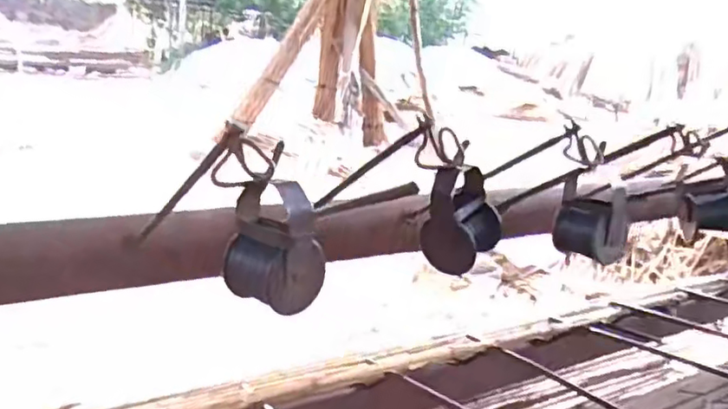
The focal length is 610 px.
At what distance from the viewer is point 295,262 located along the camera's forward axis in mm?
355

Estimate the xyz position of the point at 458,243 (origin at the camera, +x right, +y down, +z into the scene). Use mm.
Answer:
(67, 27, 434)

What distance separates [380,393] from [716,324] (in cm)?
79.2

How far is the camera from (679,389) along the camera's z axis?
0.97 meters

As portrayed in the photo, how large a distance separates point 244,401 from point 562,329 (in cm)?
45.4

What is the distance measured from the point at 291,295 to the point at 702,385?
35.03 inches

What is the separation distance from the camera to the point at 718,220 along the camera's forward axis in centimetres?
58.0

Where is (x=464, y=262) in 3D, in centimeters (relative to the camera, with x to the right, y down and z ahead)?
(7.2, 4.2, 44.1)

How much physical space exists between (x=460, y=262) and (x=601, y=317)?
2.110ft

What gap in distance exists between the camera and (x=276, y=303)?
1.154 feet

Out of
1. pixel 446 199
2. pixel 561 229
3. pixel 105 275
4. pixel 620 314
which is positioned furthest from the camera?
pixel 620 314

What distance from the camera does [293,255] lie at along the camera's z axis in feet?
1.16

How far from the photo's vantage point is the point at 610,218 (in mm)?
502

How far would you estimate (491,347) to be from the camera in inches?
30.82

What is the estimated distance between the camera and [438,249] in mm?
440

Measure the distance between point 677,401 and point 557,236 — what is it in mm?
619

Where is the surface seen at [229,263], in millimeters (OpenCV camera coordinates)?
(-82, 36, 371)

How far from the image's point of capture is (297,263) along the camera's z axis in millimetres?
356

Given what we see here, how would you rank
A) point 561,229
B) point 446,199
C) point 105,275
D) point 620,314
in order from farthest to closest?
1. point 620,314
2. point 105,275
3. point 561,229
4. point 446,199

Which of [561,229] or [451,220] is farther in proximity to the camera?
[561,229]

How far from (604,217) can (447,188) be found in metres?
0.16

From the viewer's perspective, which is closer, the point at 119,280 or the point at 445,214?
the point at 445,214

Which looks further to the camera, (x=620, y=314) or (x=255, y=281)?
(x=620, y=314)
